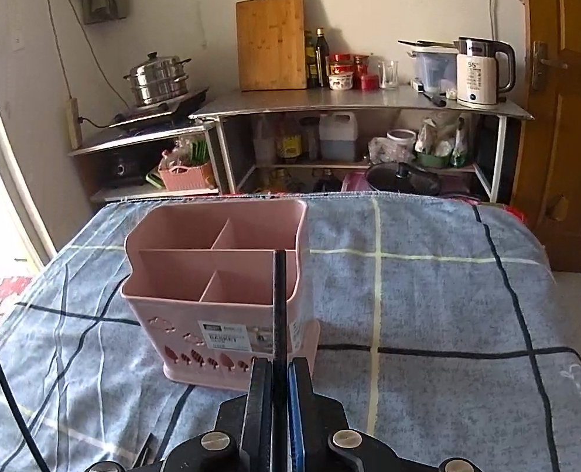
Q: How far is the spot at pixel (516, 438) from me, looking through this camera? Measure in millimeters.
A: 216
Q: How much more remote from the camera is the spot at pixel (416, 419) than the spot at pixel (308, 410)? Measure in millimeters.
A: 166
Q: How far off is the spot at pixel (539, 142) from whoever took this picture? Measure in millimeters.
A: 1099
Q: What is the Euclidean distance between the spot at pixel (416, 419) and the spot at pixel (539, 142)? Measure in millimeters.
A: 1302
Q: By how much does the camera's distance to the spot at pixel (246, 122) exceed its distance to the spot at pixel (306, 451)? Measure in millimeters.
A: 1454
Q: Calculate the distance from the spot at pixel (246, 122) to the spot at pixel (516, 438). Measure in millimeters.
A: 1513
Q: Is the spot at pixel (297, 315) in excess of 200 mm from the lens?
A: yes
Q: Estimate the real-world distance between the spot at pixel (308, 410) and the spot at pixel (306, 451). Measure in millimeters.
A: 15
